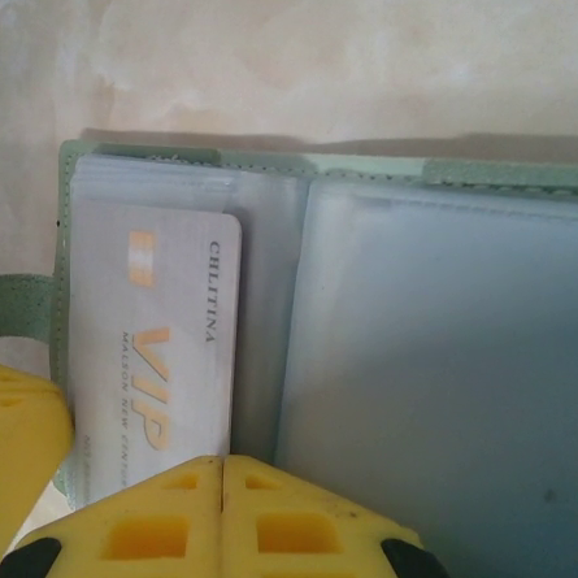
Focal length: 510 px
Q: Q: in the gripper's frame, how should the end effector translate to align with the card seen at x=152, y=311?
[A] 0.014 m left, 0.023 m up
[B] 0.014 m left, 0.023 m down
A: A
Q: What's the distance from my viewpoint to the card seen at x=152, y=311?
[A] 0.211 m
[B] 0.148 m
[C] 0.105 m
[D] 0.299 m
A: C
